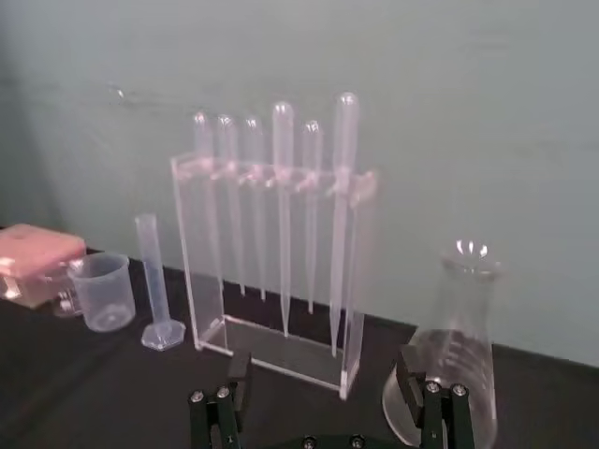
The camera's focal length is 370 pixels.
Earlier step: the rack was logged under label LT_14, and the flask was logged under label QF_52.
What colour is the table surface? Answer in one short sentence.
The table surface is black.
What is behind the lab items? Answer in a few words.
A plain grey-green wall
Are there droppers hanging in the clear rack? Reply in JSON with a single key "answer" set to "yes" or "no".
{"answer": "yes"}
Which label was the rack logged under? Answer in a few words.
Label LT_14
How far away does pixel (149, 154) sit from the point where this was shot? (in centimetres)
Approx. 78.5 centimetres
I want to know how far the conical flask at (449, 366) is from the camera. (in centimetres)
Approx. 24.6 centimetres
